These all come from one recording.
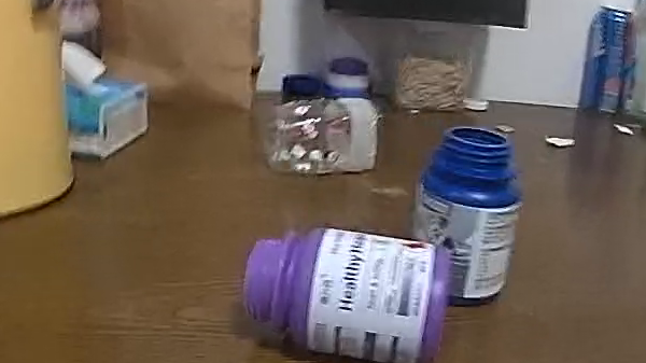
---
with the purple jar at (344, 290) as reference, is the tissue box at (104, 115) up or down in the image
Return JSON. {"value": "up"}
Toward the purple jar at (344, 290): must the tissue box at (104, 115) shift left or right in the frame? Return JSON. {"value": "right"}
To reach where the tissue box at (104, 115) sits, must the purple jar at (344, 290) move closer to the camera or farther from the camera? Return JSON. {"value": "farther"}
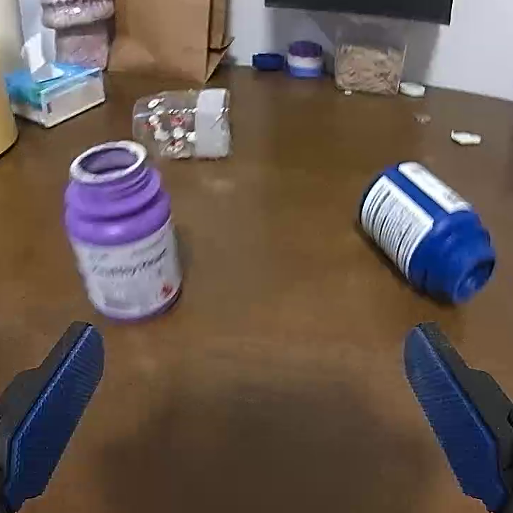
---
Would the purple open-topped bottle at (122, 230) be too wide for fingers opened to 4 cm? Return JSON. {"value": true}
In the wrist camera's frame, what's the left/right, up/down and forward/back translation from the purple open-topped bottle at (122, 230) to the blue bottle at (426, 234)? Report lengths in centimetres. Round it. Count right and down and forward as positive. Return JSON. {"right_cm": 17, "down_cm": 0, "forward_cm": 3}
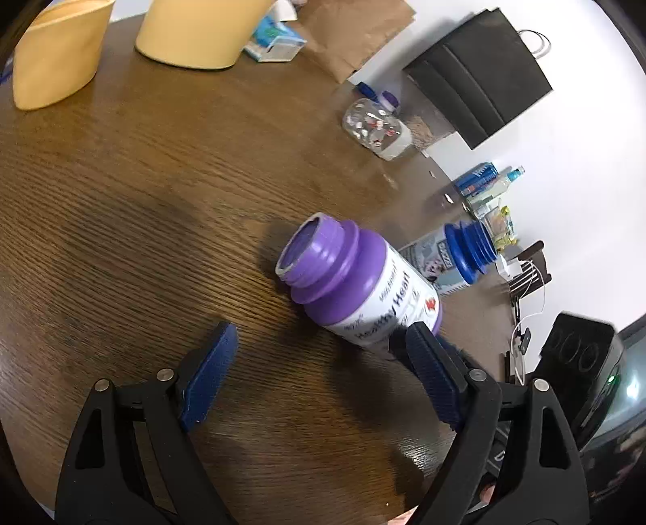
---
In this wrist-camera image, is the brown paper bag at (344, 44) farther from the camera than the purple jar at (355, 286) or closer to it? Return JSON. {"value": "farther"}
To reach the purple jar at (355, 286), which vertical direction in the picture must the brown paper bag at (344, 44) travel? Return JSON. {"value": "down"}
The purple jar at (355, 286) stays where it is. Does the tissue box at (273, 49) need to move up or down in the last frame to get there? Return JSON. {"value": "down"}
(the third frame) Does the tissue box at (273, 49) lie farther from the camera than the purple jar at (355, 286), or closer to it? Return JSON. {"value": "farther"}
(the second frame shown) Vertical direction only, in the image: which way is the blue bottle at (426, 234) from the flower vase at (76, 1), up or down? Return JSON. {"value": "down"}
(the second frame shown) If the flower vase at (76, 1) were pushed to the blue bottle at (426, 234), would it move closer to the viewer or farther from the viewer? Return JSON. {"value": "closer"}
